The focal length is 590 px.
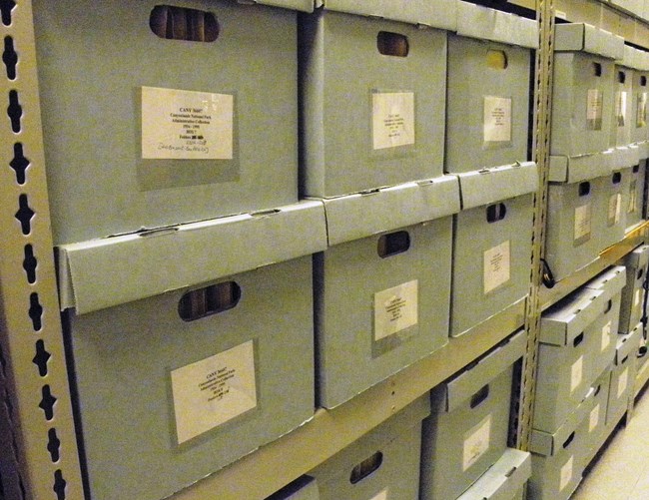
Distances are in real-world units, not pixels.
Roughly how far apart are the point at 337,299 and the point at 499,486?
641mm

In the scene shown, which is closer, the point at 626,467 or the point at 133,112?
the point at 133,112

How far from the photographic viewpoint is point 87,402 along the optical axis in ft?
1.57

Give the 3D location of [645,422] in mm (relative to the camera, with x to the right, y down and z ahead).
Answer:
(1113, 599, 2055)

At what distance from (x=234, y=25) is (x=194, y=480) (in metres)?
0.44

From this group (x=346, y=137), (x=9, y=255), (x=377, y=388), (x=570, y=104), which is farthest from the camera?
(x=570, y=104)

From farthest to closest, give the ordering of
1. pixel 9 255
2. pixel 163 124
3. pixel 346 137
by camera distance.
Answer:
pixel 346 137 > pixel 163 124 > pixel 9 255

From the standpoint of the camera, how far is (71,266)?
1.45 feet

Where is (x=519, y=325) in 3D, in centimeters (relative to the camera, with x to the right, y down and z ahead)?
(39, 15, 118)

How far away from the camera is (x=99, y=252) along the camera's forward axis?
46cm

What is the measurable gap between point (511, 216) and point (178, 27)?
0.73 meters

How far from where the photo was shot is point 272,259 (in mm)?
595

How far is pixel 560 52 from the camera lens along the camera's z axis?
1.17m

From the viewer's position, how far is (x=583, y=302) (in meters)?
1.39

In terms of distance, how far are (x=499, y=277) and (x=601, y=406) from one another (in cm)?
90

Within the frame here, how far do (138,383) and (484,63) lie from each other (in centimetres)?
72

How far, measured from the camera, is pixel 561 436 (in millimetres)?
1363

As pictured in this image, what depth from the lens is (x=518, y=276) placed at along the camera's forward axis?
113 cm

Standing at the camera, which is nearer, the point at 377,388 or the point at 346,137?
the point at 346,137

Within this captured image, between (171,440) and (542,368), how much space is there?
3.25 ft

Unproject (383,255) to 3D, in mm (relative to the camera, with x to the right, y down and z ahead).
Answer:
(80, 8, 799)

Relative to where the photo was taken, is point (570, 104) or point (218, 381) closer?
point (218, 381)

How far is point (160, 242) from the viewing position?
0.50 meters
